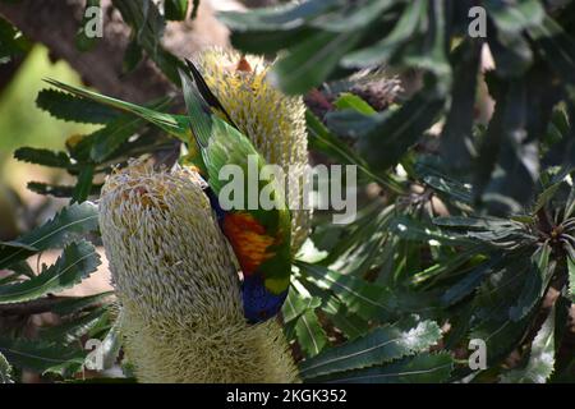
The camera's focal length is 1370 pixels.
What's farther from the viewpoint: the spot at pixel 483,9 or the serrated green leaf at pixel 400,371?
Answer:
The serrated green leaf at pixel 400,371.
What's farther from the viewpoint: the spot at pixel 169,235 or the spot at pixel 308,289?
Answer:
The spot at pixel 308,289.
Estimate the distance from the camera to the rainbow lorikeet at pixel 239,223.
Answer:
93.7cm.
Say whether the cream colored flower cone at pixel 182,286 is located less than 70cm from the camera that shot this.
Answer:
No.
